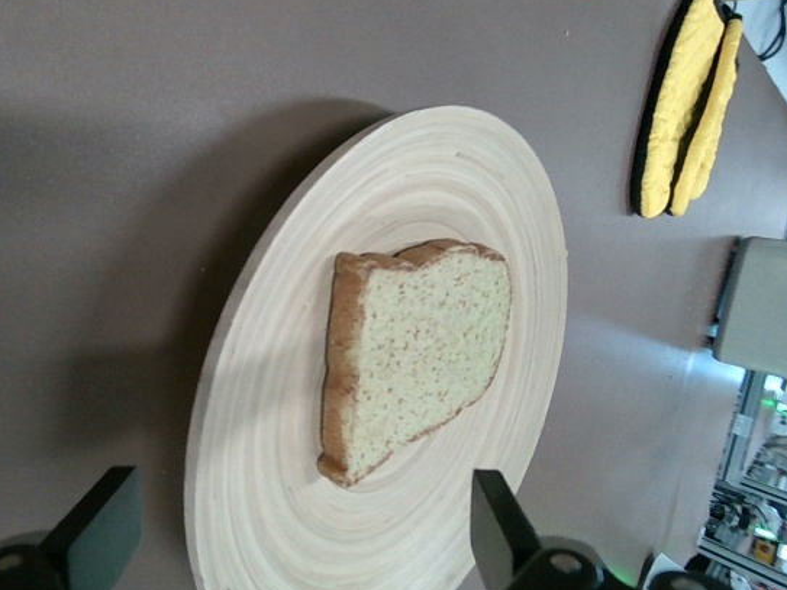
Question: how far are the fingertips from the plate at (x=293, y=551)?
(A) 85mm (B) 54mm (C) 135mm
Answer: C

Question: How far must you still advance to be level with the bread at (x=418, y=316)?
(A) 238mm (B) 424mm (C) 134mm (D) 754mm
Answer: C

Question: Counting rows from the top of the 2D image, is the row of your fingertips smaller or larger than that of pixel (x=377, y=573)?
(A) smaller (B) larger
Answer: A

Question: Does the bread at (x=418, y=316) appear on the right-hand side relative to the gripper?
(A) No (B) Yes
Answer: B

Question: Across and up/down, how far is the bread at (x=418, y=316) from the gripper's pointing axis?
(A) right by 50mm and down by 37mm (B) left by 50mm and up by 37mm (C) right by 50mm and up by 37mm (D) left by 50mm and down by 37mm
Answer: C

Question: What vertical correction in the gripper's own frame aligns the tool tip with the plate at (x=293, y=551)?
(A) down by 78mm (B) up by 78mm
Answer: A

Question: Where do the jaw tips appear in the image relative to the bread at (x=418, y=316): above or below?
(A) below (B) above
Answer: A

